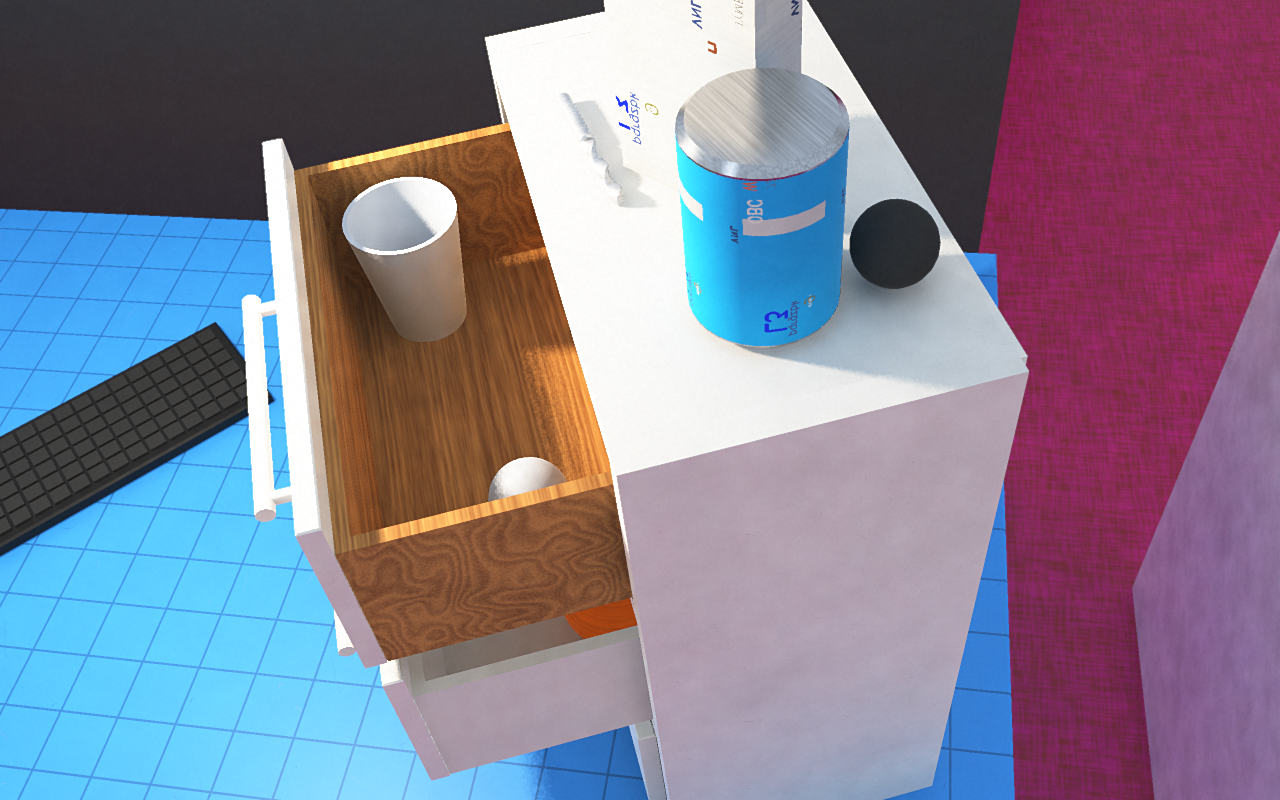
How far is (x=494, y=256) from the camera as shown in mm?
861

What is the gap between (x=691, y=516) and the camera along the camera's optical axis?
0.59 m

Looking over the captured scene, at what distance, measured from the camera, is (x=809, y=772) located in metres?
0.85

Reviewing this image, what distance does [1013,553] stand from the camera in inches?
69.50

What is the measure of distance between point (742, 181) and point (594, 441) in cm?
27.5

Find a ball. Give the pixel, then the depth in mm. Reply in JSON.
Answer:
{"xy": [894, 243], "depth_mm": 578}

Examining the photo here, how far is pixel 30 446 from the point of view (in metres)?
1.19

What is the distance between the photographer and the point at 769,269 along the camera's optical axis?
548mm

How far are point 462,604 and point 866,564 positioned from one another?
21.3cm

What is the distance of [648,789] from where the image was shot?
2.861 ft

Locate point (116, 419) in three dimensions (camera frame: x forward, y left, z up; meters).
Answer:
(1.207, 0.505, -0.019)

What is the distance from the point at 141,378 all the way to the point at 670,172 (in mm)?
780

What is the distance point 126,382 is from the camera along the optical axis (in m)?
1.24

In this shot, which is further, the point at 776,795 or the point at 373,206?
the point at 776,795

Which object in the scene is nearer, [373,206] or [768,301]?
[768,301]

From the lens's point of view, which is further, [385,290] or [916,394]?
[385,290]

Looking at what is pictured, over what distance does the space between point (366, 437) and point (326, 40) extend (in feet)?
2.88

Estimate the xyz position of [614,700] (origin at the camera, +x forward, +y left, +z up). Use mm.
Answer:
(767, 16, -184)
